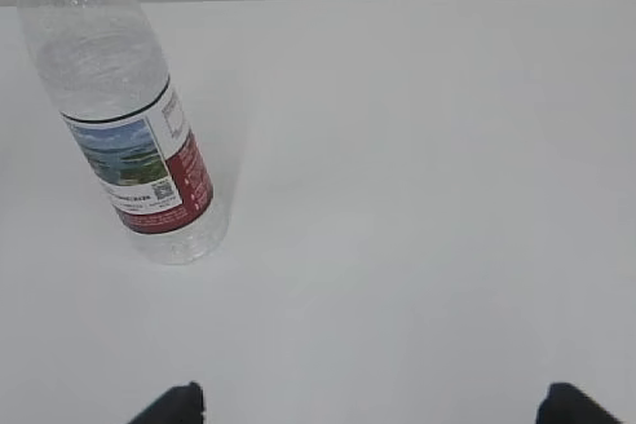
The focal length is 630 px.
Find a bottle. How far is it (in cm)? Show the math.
Position in the image: (97, 54)
Opposite edges: (75, 137), (175, 91)
Apparent span = sqrt((175 - 75)**2 + (137 - 91)**2) = 110 px
True span ~ 5.8 cm
Depth = focal length * true span / apparent span = 630 * 5.8 / 110 = 33.2 cm
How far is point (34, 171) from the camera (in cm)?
48.9
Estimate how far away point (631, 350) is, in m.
0.36
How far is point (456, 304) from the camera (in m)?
0.39
